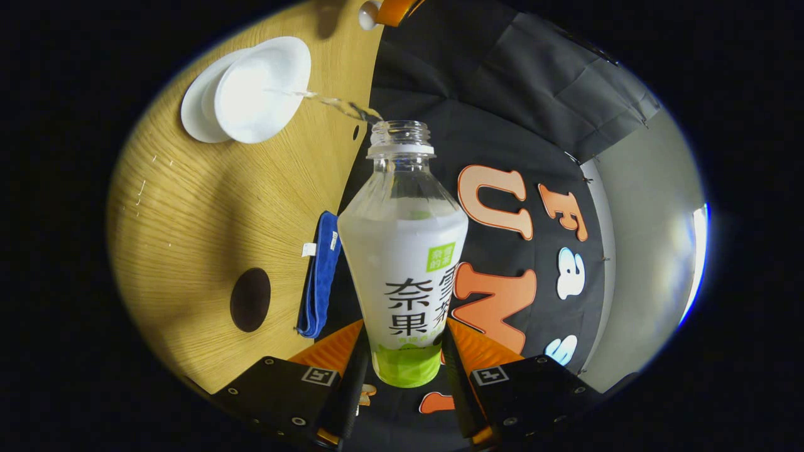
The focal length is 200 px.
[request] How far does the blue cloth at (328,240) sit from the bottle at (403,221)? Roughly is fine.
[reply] About 0.44 meters
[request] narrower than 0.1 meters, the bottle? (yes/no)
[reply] Yes
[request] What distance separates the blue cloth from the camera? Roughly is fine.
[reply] About 0.47 meters
